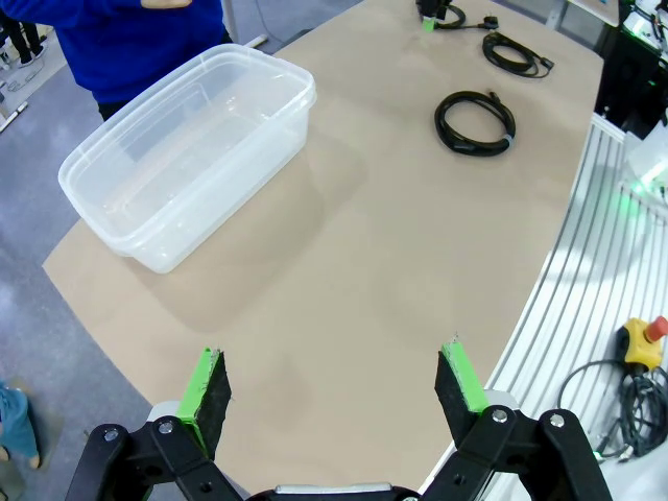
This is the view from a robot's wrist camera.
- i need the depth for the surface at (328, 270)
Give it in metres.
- 0.458 m
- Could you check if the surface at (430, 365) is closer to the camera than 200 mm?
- No
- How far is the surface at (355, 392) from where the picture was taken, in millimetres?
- 391 mm
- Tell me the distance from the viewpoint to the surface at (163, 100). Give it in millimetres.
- 483 mm
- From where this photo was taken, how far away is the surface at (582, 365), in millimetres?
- 532 mm
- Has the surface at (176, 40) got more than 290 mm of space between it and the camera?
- Yes
